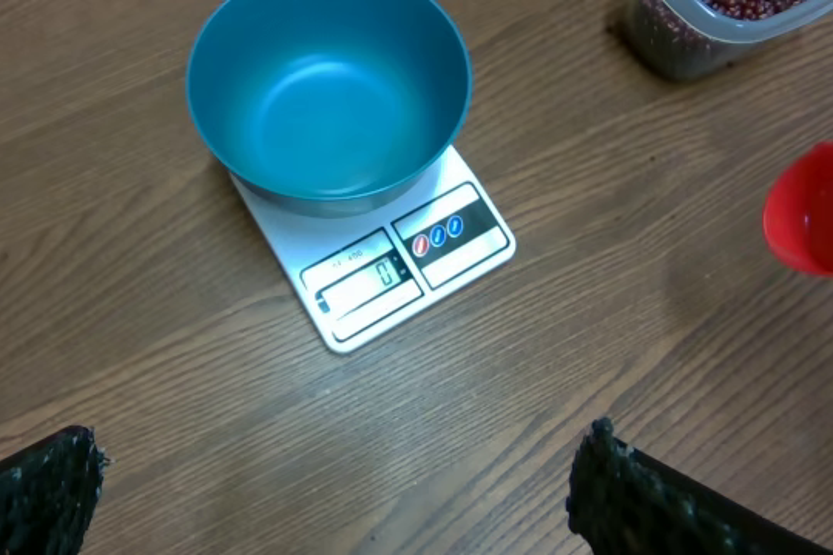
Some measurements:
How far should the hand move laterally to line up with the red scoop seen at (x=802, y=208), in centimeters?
It's 23.1 cm to the right.

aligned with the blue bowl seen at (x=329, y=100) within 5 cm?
Yes.

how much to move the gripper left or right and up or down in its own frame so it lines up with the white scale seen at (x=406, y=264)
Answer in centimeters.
It's 4.3 cm to the right and 7.1 cm down.

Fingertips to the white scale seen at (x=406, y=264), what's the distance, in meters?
Approximately 0.257 m.

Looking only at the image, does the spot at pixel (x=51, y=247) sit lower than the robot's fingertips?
No.

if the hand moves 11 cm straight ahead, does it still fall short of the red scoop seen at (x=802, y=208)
Yes.

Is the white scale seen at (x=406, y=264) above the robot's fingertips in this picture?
Yes.

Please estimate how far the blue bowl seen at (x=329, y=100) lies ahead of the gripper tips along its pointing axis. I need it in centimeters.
30.8 cm from the fingertips.

